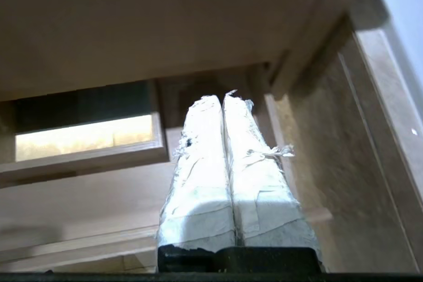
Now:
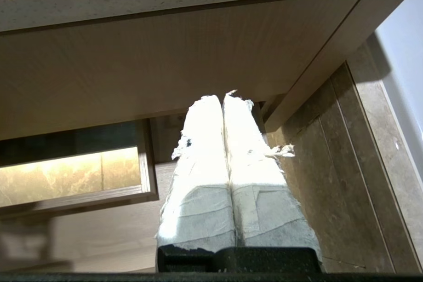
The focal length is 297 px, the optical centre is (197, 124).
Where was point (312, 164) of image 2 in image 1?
[317, 124]
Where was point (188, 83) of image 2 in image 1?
[198, 29]
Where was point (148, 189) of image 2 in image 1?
[160, 145]
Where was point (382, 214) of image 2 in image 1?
[383, 153]
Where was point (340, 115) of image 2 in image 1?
[341, 66]
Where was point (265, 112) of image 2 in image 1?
[273, 73]
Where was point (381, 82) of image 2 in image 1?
[381, 29]
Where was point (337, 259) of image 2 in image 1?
[342, 212]
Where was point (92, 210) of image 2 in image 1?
[107, 171]
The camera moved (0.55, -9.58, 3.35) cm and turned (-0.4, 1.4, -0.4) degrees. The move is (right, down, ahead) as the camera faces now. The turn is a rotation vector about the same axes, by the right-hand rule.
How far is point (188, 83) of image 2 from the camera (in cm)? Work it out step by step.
Match in image 1: (198, 29)
Lens distortion: small
Corrected for the turn = (198, 29) rotated by (0.4, -1.4, 0.4) degrees = (191, 27)
Disparity in y = 27 - 83 = -56 px
Pixels from centre = 27 - 124 = -97 px
Depth = (focal length * move down - pixels from centre * move ahead) / disparity = (297 * (-9.58) - (-97) * 3.35) / (-56) = (-2845.26 - (-324.95)) / (-56) = -2520.31 / (-56) = 45.0 cm
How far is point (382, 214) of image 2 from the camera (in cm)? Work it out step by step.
Match in image 1: (383, 153)
Lens distortion: small
Corrected for the turn = (383, 153) rotated by (0.4, -1.4, 0.4) degrees = (373, 152)
Disparity in y = 152 - 214 = -62 px
Pixels from centre = 152 - 124 = 28 px
Depth = (focal length * move down - pixels from centre * move ahead) / disparity = (297 * (-9.58) - 28 * 3.35) / (-62) = (-2845.26 - 93.8) / (-62) = -2939.06 / (-62) = 47.4 cm
